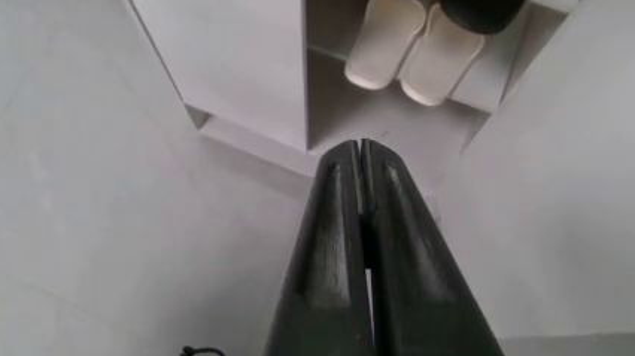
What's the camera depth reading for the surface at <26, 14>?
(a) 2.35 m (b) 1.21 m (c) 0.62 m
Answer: (b)
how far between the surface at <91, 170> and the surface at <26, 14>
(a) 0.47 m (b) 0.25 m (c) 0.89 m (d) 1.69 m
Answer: (a)
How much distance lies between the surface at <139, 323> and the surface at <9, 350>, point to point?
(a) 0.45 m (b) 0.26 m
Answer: (b)
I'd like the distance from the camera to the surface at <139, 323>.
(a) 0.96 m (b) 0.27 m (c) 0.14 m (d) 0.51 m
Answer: (a)
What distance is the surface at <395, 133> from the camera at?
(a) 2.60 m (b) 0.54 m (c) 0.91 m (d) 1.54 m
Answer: (c)
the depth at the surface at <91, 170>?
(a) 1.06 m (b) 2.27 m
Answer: (a)
